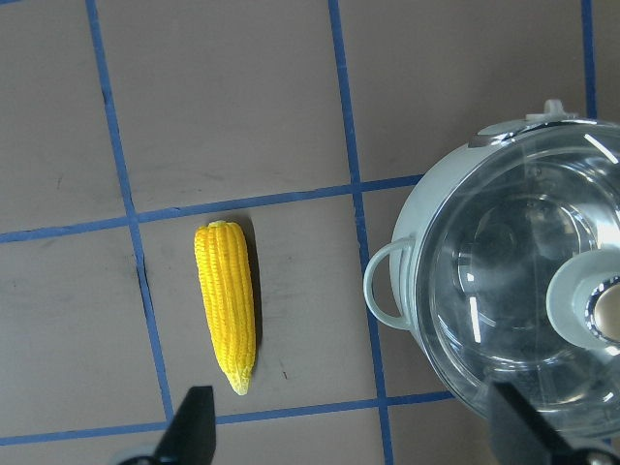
In the gripper's forward direction, the gap from the tips to the lid measures 10 inches.
The sideways correction needed to align the end effector with the corn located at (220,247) is 4 inches left.
Relative to my fingers, the lid is on my right.
In the wrist camera frame, the gripper points at the corn by going up.
